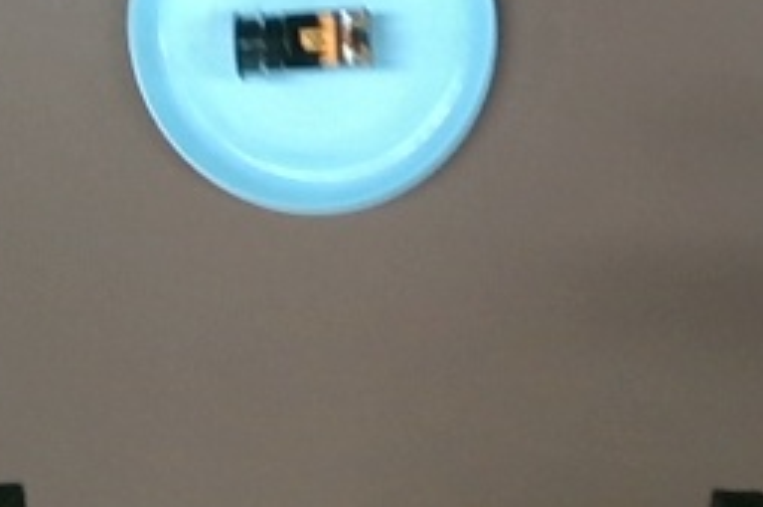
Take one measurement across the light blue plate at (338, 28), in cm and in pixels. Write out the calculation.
True span ≈ 18.5 cm
Edges: (129, 28), (496, 28)
Apparent span = 496 − 129 = 367 px
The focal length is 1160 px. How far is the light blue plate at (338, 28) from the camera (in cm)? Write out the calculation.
Distance from the camera = focal length × true span ÷ apparent span = 1160 × 18.5 ÷ 367 = 58.5 cm
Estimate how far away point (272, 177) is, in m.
0.596
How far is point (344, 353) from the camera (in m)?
0.615
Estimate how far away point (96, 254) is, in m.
0.615
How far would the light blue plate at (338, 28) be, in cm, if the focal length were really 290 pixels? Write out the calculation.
Distance from the camera = focal length × true span ÷ apparent span = 290 × 18.5 ÷ 367 = 14.6 cm
